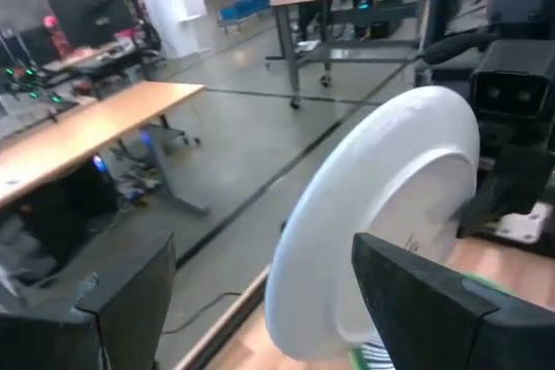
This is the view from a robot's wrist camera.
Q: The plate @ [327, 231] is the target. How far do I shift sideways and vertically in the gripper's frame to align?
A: Right: 3cm / down: 2cm
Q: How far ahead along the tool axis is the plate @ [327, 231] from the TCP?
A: 5cm
